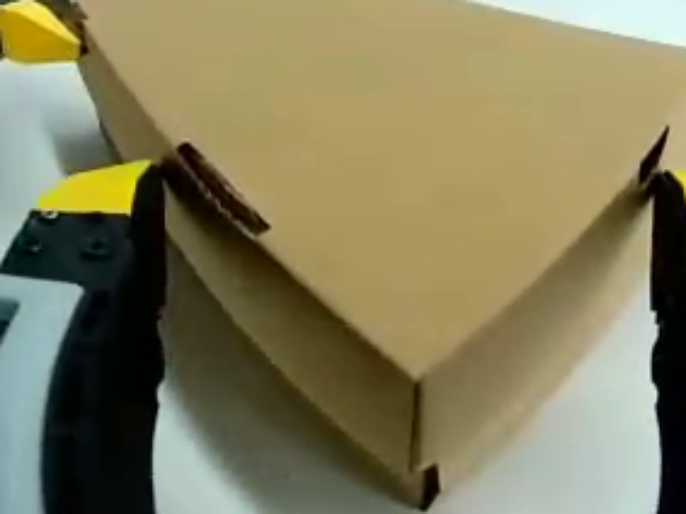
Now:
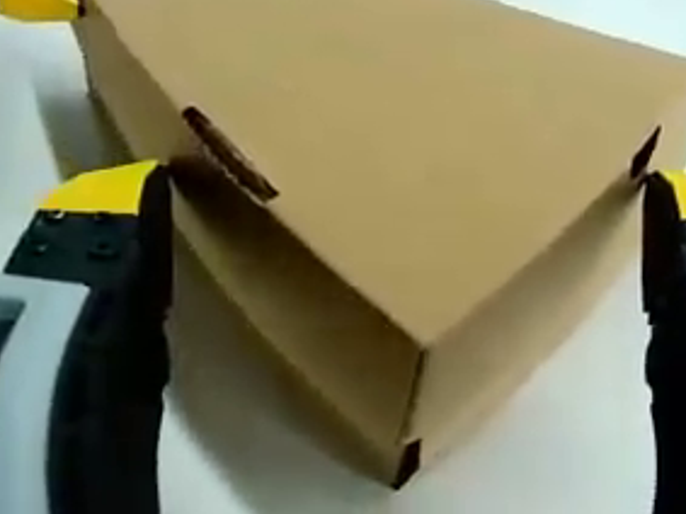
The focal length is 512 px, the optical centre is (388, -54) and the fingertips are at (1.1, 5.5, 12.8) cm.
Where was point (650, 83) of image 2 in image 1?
[659, 81]
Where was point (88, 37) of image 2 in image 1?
[92, 76]
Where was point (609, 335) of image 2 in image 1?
[635, 335]
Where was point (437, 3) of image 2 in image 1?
[434, 14]
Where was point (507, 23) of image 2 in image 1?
[507, 29]
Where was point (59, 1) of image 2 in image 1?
[61, 41]
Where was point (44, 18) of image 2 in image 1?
[49, 59]
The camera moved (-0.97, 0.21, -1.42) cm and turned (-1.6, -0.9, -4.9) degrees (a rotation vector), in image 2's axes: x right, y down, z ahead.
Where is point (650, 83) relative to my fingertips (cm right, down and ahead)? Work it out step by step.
Same point in image 1: (659, 81)
Lens distortion: too large to triangulate
Depth ≈ 13.9 cm
Right of the camera ≈ 8.1 cm
Down from the camera ≈ 4.2 cm
Offset = (right, down, depth) - fingertips = (8.1, 4.2, 13.9) - (1.1, 5.5, 12.8) = (7.0, -1.3, 1.1) cm
Between the fingers? no
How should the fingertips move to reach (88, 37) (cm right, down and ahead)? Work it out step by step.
Same point in image 1: (92, 76)
Lens distortion: too large to triangulate
Depth ≈ 20.5 cm
Right of the camera ≈ -13.9 cm
Down from the camera ≈ 4.3 cm
Offset = (right, down, depth) - fingertips = (-13.9, 4.3, 20.5) - (1.1, 5.5, 12.8) = (-15.0, -1.2, 7.7) cm
Between the fingers? no
